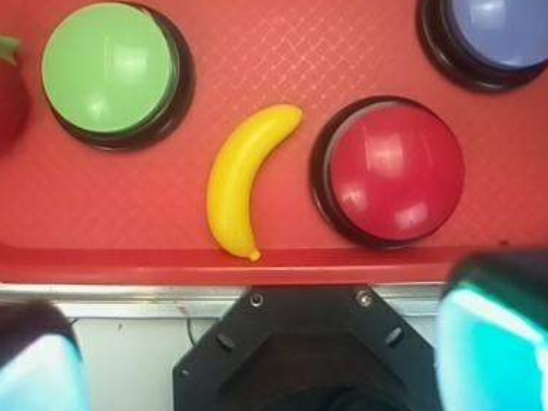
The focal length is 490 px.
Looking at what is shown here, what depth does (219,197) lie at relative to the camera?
268 mm

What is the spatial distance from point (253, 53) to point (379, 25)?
8.0cm

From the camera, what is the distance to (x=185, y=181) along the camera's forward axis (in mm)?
287

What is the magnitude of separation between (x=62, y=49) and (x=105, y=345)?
0.566 ft

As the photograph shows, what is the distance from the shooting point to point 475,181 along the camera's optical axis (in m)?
0.297

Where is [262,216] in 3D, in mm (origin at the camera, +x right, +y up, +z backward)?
(-7, -7, -290)

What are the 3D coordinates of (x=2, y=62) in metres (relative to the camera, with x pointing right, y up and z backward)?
(-0.152, 0.079, -0.257)

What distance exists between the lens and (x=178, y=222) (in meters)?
0.288

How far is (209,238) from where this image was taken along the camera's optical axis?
289mm

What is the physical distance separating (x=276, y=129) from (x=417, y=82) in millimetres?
94

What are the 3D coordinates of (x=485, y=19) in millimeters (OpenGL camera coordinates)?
(114, 99, -249)

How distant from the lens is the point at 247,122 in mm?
275

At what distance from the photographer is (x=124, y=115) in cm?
25.0

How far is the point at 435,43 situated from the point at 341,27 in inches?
2.23

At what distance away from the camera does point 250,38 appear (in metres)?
0.286

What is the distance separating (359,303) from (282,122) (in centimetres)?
11.0

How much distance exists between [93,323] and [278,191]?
0.444 ft

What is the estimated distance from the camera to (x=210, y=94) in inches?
11.26
